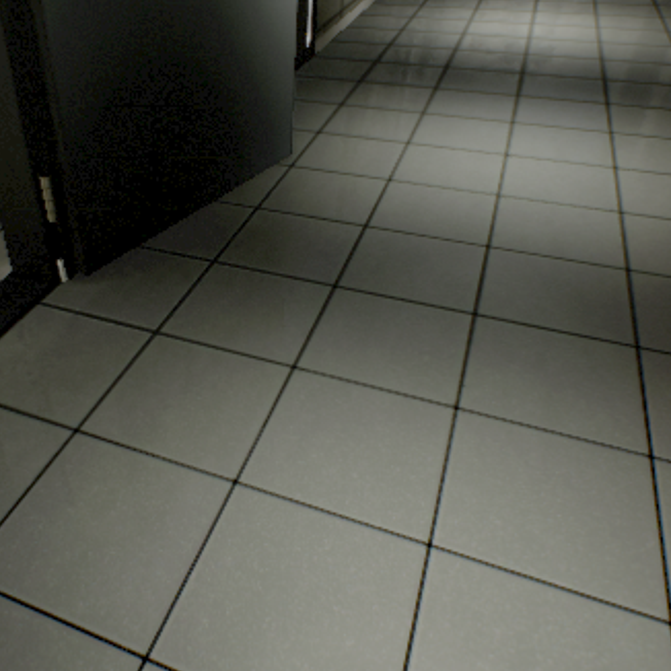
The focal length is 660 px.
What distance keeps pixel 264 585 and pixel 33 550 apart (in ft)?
1.85

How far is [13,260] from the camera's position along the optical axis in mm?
2362

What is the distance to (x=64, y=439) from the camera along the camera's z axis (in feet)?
5.90

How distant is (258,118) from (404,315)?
4.19 feet

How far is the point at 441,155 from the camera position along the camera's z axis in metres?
3.58

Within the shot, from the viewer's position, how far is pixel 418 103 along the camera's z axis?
13.8 ft

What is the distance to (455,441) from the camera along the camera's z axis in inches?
77.0

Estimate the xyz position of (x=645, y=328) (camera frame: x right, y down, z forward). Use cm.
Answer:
(101, -3, 246)

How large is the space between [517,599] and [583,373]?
88cm

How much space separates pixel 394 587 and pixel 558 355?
1061 millimetres

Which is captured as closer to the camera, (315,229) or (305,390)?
(305,390)

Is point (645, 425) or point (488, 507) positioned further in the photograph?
point (645, 425)

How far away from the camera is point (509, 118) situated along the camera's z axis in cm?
406

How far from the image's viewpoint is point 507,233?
116 inches

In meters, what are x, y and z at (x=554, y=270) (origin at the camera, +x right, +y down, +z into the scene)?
(0.81, -0.26, 2.72)

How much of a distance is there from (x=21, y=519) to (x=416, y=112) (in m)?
3.35

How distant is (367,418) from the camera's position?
1.99 metres

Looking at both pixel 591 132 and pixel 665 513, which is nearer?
pixel 665 513

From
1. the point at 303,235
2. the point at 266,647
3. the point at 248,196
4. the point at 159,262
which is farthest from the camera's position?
the point at 248,196

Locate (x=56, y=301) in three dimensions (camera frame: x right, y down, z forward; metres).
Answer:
(-1.05, -0.13, 2.31)

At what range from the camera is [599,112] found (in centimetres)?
419

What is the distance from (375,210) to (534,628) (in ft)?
6.30

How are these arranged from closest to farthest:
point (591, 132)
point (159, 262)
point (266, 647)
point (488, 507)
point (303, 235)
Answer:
point (266, 647), point (488, 507), point (159, 262), point (303, 235), point (591, 132)
